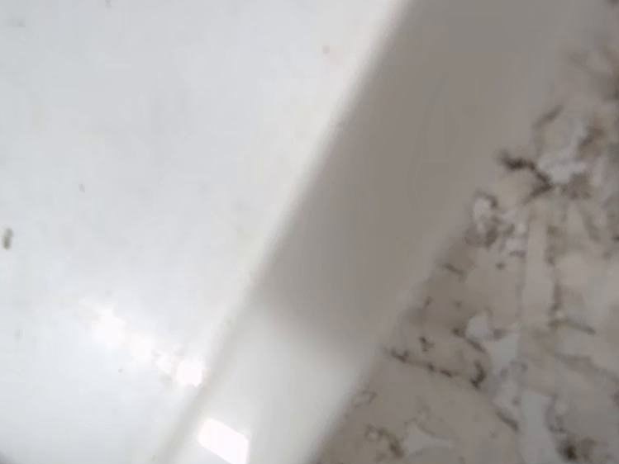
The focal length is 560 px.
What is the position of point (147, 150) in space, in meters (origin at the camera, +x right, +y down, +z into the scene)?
(-0.026, -0.012, 0.095)

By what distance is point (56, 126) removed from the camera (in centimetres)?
9.9

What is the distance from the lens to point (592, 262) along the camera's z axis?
0.263ft

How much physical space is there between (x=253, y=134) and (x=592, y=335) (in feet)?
0.193

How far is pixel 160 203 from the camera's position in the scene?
9.5 centimetres

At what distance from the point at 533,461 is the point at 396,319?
0.098ft

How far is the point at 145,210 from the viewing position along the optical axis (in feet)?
0.315

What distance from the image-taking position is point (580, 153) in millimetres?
80

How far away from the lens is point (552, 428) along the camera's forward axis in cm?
8.2

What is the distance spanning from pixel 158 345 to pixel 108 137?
34 mm

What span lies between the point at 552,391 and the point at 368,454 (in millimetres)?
31

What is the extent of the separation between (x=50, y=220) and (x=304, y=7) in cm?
5.4

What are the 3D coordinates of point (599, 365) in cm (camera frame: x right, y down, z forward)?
(4.3, 1.9, 8.0)

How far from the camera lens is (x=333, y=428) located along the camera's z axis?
0.296 feet

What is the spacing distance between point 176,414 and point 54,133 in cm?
4.9

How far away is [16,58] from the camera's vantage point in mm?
100

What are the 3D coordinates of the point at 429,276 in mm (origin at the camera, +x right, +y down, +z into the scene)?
(19, 7, 86)

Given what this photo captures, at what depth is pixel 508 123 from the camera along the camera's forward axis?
0.271 ft
